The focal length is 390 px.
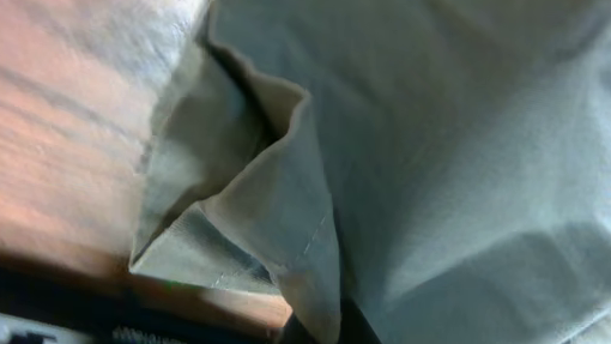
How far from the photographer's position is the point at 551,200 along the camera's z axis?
193 mm

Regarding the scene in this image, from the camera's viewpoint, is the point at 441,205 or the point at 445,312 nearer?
the point at 441,205

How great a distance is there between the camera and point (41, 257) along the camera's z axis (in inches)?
9.05

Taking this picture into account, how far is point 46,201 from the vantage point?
7.98 inches

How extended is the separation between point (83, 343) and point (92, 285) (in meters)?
0.033

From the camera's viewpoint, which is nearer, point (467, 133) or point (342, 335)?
point (342, 335)

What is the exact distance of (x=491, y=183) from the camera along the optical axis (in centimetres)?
18.1

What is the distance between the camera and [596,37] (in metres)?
0.145

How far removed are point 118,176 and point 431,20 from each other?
0.157 m

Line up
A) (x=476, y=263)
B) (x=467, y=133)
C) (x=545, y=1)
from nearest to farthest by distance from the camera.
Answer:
(x=545, y=1) < (x=467, y=133) < (x=476, y=263)

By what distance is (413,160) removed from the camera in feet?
0.573

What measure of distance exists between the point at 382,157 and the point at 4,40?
0.155 metres

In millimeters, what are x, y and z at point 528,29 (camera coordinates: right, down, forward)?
(86, -55, 144)

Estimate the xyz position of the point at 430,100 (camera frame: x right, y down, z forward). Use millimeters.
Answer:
(53, -30, 162)

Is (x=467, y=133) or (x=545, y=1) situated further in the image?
(x=467, y=133)

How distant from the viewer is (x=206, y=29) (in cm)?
14.7

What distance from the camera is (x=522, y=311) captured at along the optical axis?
0.740 feet

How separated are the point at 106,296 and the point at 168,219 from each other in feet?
0.304

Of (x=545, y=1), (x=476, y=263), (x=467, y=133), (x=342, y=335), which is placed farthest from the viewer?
(x=476, y=263)

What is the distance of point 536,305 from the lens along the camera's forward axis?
22.5 cm

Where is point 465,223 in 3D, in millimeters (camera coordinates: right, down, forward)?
(81, 26, 191)

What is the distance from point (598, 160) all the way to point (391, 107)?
0.109 meters

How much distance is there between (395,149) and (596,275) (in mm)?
159
